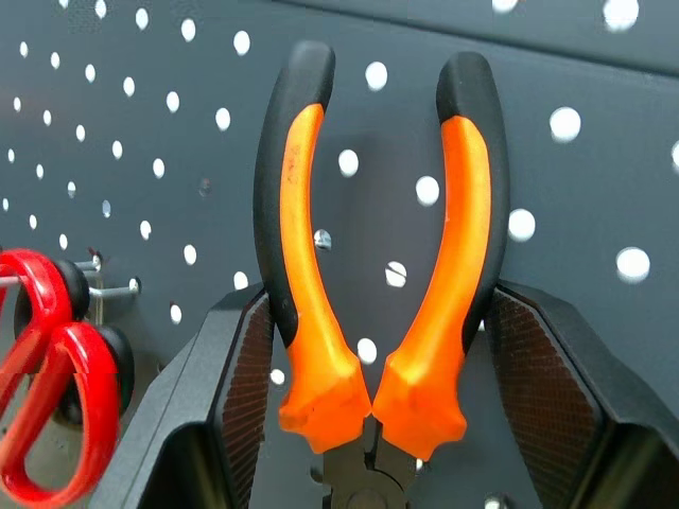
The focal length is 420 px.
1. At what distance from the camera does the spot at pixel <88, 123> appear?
Looks like 166 millimetres.
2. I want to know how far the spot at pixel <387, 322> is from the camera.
114 millimetres or so.
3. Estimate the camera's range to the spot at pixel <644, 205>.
Approximately 89 millimetres.
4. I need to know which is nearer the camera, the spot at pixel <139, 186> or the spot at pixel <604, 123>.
The spot at pixel <604, 123> is closer to the camera.
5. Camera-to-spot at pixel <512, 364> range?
The camera is 82 millimetres from the spot at pixel <512, 364>.
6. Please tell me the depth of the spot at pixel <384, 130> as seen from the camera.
113 millimetres or so.
